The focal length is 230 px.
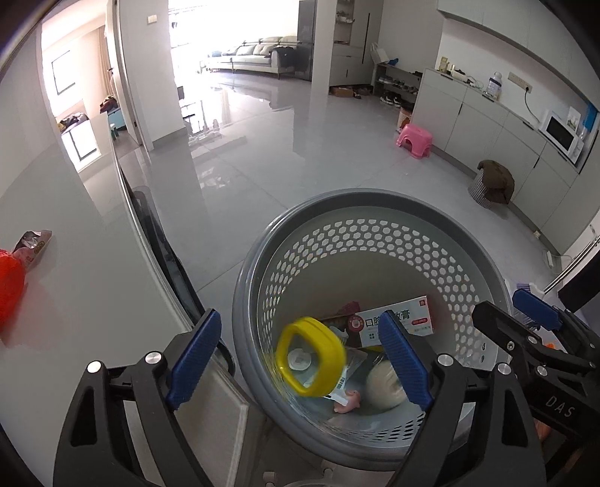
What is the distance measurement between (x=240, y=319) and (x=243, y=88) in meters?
3.945

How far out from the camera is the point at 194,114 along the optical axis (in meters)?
2.285

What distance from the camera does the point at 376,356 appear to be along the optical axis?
0.337 m

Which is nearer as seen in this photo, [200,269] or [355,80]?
[200,269]

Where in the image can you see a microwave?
[560, 134]

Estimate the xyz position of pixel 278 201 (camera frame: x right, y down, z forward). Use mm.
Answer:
(-126, -283, 1306)

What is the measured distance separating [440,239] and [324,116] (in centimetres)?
242.6

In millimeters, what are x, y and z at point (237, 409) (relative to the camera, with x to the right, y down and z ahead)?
(-34, 85, 99)

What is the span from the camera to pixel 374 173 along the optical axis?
1.541 m

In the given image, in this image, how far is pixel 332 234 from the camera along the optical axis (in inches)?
10.49

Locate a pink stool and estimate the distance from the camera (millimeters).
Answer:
[414,140], 1701 millimeters

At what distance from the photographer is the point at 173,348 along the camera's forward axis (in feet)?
0.243

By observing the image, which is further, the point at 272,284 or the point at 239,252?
the point at 239,252

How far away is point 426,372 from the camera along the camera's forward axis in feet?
0.208

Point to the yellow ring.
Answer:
[309,355]

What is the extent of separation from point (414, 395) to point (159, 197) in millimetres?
1656

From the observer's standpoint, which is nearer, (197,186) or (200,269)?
(200,269)

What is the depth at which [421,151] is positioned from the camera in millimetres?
1705

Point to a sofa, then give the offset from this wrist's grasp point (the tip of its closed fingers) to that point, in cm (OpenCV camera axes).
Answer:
[255,56], offset (-90.5, -393.4, 319.0)

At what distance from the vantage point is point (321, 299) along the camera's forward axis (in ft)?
1.072

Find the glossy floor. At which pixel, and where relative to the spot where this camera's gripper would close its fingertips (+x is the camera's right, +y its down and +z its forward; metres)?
[240, 124], offset (-0.605, -1.309, 1.882)

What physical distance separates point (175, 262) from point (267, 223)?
1.692 feet
